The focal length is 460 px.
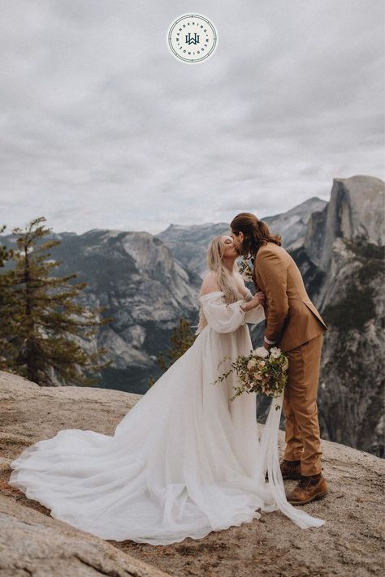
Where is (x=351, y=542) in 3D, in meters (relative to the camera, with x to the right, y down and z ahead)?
(1.54, 2.47, 4.45)

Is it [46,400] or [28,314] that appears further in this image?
[28,314]

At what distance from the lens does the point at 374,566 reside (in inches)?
159

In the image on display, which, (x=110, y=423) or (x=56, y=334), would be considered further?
(x=56, y=334)

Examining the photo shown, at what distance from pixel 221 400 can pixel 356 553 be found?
215 centimetres

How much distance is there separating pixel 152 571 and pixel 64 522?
1.54m

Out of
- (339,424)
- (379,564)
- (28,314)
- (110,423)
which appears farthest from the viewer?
(339,424)

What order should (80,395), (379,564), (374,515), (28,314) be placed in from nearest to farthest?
(379,564), (374,515), (80,395), (28,314)

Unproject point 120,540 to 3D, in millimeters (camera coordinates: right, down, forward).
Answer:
(-689, 2412, 4379)

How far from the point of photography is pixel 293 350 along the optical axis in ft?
17.5

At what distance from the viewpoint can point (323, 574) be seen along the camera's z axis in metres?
3.91

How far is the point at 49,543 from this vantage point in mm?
2857

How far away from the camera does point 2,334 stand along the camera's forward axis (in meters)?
20.6

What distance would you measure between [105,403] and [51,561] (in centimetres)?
755

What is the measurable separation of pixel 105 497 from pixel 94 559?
2.32 meters

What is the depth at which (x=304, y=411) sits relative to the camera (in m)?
5.35

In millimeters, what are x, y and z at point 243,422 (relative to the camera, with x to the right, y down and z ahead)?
(642, 1695, 5781)

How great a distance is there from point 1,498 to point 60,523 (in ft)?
1.92

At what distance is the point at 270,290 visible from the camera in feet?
16.8

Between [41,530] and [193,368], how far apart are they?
2949mm

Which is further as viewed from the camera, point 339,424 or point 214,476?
point 339,424

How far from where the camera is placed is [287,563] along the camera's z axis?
4.07 meters

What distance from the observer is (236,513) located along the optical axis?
15.8ft
